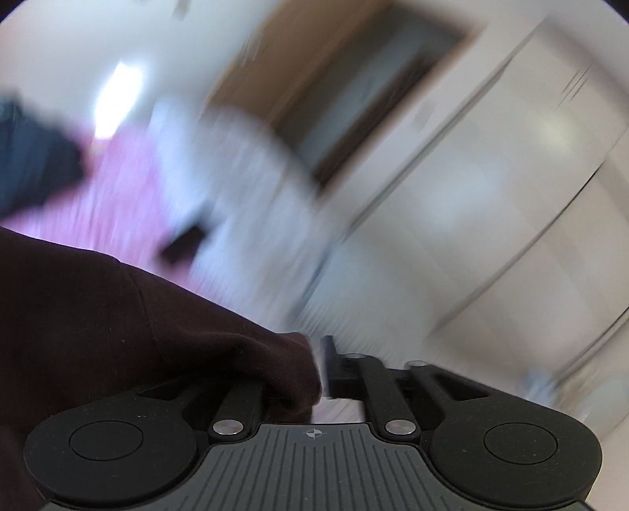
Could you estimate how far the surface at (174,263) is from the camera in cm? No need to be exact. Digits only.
59
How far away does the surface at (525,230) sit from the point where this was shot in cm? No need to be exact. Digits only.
134
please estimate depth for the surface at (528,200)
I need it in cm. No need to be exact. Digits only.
131
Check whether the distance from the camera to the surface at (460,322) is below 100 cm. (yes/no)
No.
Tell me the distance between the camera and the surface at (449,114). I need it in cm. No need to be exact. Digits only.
146
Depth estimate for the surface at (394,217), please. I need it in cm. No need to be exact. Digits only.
172
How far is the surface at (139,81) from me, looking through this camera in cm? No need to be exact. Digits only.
121
